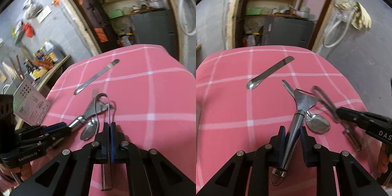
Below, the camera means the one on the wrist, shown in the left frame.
The range from the camera to the perforated metal utensil holder at pixel [31, 103] is 0.24 metres.
The distance from the camera to the spot at pixel [91, 77] comes out to 0.26 metres.
Taking depth into account, the perforated metal utensil holder at pixel [31, 103] and the spot at pixel [91, 77] are 0.21 metres apart.
From the camera's viewpoint, the farther of the spot at pixel [131, 64] and the spot at pixel [92, 82] is the spot at pixel [92, 82].
Checking the spot at pixel [74, 65] against the spot at pixel [105, 70], the farther from the camera turns out to be the spot at pixel [74, 65].
The range from the camera to the spot at pixel [40, 113] is 0.26 metres.
